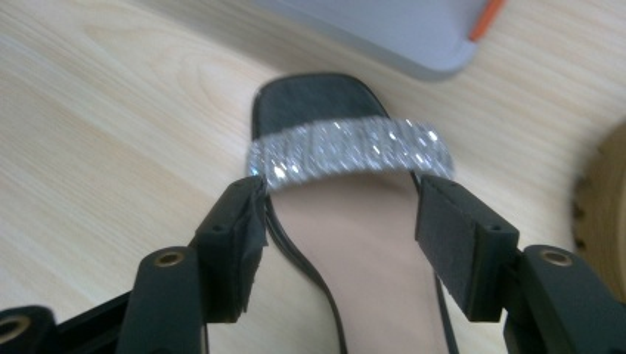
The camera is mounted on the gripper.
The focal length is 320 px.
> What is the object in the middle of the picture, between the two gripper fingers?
A sandal
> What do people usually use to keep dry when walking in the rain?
An umbrella
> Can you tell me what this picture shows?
A robot gripper's two black fingers are positioned on either side of an open-toed sandal with a sparkly silver band, on a pale wood-grain surface.
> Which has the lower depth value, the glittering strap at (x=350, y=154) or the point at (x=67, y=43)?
glittering strap at (x=350, y=154)
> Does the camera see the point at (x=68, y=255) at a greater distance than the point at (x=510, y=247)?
Yes.
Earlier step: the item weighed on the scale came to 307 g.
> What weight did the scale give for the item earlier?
The scale gave 307 g.
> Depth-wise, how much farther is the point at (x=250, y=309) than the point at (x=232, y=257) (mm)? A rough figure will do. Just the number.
97
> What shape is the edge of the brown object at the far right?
The visible edge is curved.
